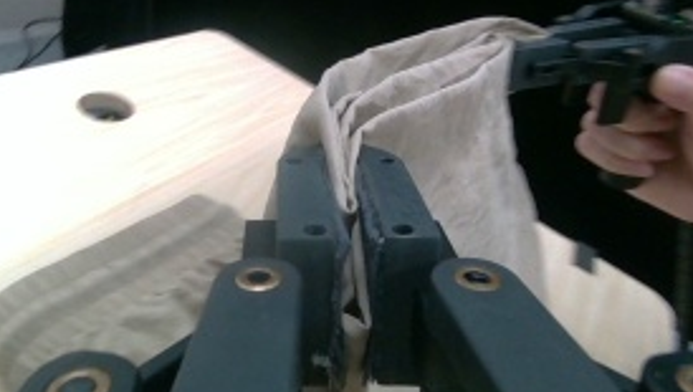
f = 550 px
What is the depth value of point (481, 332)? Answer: about 6.4 centimetres
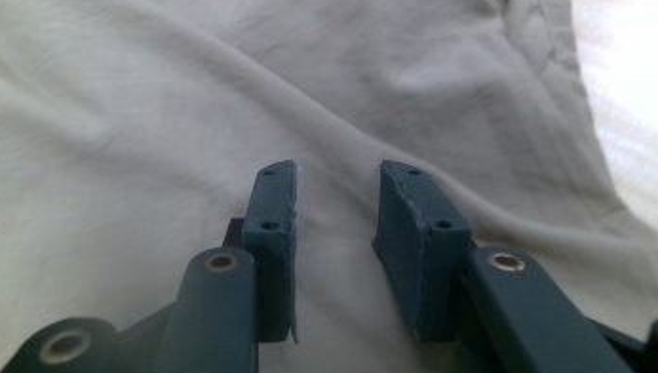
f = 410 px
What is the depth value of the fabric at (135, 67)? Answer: about 12.7 centimetres
